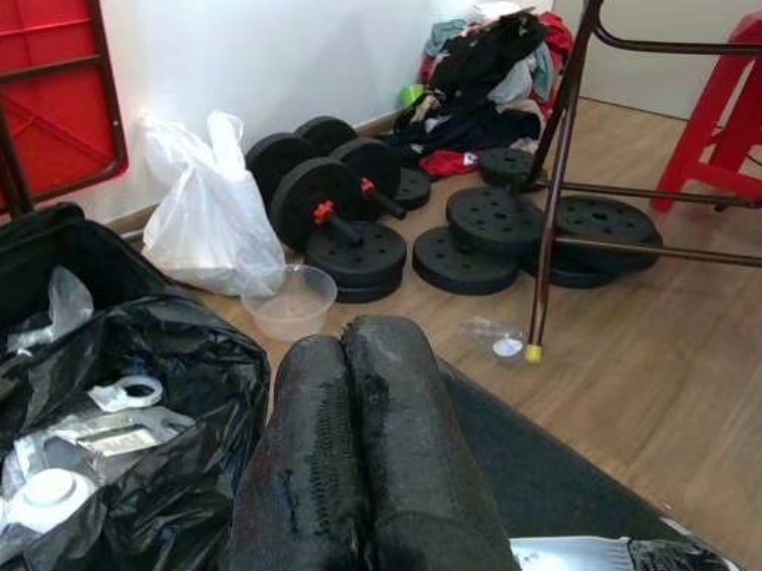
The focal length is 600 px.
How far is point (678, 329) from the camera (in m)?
1.06
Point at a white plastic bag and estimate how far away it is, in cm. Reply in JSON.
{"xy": [210, 238], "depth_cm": 113.5}
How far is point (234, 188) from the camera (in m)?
1.12
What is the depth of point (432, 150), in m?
1.59
